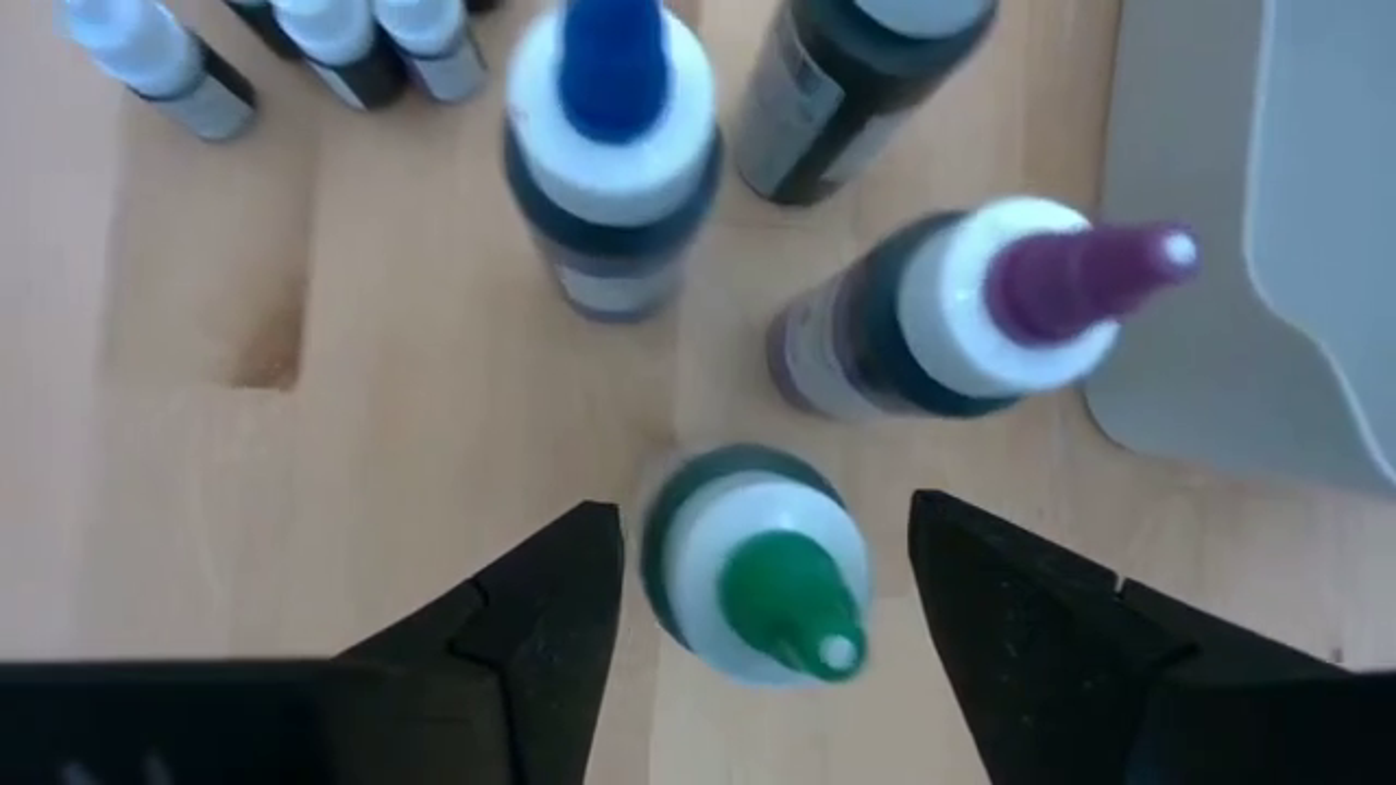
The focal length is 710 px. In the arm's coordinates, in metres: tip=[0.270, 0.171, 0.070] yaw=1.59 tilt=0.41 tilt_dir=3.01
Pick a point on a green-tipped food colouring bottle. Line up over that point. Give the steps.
Green-tipped food colouring bottle: pixel (760, 572)
Where the gripper would land: (769, 518)
Gap right in the picture ≈ -0.005 m
Gap up in the picture ≈ -0.003 m
Picture right, in the arm's axes = (cos(yaw), sin(yaw)) = (cos(1.59), sin(1.59)) = (-0.019, 1.000)
Picture up, in the arm's axes = (-sin(yaw), cos(yaw)) = (-1.000, -0.019)
Move = gap right · picture right + gap up · picture up = -0.005 · (-0.019, 1.000) + (-0.003) · (-1.000, -0.019) = (0.003, -0.005) m
Goal = tip + move = (0.270, 0.171) + (0.003, -0.005) = (0.273, 0.166) m
Length of the move = √(0.003² + (-0.005)²) = 0.006 m
Lined up to begin with (within 0.02 m)? 0.006 < 0.02, so yes
